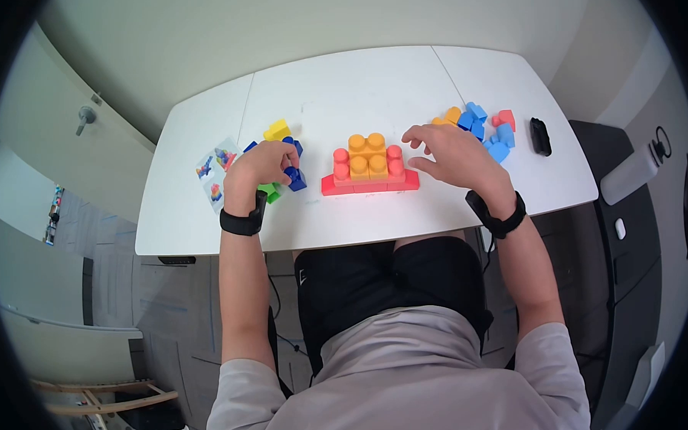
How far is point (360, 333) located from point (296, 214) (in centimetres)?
26.3

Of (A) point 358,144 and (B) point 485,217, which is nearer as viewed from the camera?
(B) point 485,217

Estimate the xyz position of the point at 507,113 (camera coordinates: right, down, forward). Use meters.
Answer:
(0.412, -0.251, 0.446)

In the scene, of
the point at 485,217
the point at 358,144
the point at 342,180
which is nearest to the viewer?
the point at 485,217

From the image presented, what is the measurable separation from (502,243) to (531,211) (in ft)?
0.925

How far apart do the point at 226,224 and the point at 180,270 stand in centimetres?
129.3

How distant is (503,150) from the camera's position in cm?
43.1

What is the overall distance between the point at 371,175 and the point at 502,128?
0.335 m

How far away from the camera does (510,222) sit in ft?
0.824

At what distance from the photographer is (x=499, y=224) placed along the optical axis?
263 mm

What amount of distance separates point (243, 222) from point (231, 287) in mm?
104

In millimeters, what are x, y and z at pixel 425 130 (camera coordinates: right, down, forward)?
(113, -115, 296)

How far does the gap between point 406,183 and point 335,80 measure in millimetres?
374

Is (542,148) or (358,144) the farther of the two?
(542,148)

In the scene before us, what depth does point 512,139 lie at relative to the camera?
41.3 centimetres

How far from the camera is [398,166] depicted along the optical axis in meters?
0.395

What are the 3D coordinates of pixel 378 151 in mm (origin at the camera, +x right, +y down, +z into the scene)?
(58, -106, 383)

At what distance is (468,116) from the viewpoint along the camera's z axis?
0.463m

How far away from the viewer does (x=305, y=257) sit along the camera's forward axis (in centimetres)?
56.1

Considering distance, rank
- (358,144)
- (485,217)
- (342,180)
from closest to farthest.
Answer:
(485,217), (358,144), (342,180)

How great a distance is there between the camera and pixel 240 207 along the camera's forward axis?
0.311 meters

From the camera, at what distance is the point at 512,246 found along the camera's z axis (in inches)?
10.39
